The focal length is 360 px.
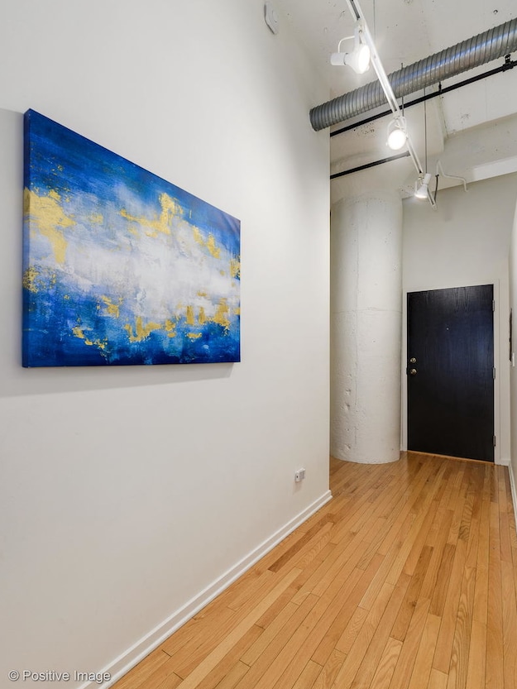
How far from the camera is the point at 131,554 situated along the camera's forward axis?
4.91 ft

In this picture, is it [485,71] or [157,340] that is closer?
[157,340]

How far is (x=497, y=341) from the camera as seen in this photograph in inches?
168

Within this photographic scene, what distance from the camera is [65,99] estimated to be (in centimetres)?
129

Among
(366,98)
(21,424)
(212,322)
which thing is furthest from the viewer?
(366,98)

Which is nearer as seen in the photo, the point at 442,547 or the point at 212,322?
the point at 212,322

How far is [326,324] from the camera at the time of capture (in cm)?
323

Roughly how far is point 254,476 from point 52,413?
1.37 meters

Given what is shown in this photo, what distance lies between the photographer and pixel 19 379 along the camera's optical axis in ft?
3.79

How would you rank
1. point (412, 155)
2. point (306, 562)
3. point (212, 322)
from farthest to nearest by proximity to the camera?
point (412, 155) → point (306, 562) → point (212, 322)

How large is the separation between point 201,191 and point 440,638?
2.48 meters

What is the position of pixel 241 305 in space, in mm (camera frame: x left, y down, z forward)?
(100, -237, 2177)

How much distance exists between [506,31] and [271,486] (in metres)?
3.23

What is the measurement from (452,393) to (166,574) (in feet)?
13.4

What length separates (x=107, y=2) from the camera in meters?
1.43

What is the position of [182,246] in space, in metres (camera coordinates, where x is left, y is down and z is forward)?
(0.37, -0.47, 1.72)

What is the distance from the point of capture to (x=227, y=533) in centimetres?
204

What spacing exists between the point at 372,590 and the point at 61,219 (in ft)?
7.82

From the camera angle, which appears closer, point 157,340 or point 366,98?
point 157,340

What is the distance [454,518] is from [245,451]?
76.1 inches

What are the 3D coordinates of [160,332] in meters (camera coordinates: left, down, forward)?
(0.44, -0.05, 1.60)

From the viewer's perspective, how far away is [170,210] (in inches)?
65.4

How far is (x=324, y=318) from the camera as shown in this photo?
3.19 meters
